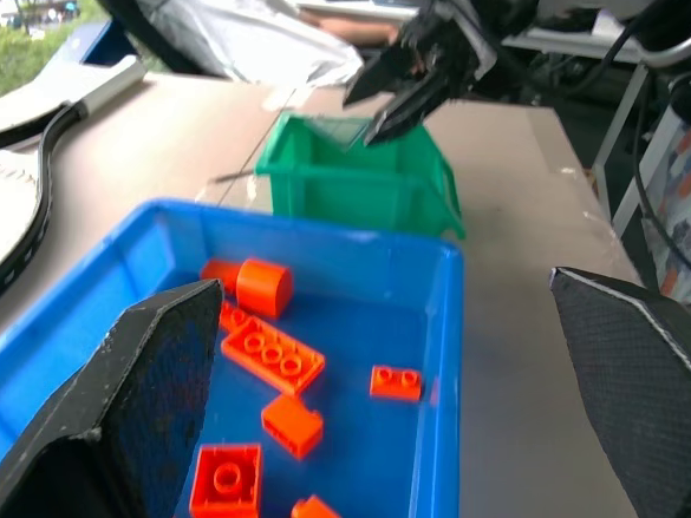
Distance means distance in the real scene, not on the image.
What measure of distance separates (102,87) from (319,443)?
1.896ft

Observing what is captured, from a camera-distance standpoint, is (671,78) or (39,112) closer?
(671,78)

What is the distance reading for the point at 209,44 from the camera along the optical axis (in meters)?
1.055

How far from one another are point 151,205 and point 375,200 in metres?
0.159

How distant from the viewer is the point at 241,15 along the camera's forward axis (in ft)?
3.377

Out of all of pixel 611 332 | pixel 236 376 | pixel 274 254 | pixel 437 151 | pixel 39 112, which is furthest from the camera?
pixel 39 112

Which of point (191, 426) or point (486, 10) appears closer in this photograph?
point (191, 426)

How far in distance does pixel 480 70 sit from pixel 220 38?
894 millimetres

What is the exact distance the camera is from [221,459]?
0.223 metres

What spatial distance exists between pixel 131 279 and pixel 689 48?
1.303 feet

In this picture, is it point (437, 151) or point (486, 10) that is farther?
point (437, 151)

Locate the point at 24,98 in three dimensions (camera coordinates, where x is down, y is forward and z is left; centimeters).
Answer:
(-20.3, 58.6, 40.5)

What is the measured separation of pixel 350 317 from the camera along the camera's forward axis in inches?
12.56

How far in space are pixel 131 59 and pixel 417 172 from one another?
1.659ft

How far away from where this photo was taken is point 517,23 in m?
0.326

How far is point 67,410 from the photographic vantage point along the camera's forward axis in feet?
0.188

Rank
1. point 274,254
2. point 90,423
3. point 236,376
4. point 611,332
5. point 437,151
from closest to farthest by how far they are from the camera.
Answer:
point 90,423
point 611,332
point 236,376
point 274,254
point 437,151

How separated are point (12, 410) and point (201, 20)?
3.358ft

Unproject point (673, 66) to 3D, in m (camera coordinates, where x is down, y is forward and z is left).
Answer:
(-0.134, 0.322, -0.228)

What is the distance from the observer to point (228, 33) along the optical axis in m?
1.044

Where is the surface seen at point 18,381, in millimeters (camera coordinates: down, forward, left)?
(61, 229, 163)

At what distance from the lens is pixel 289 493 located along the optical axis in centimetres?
22.3

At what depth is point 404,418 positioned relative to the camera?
0.849 feet
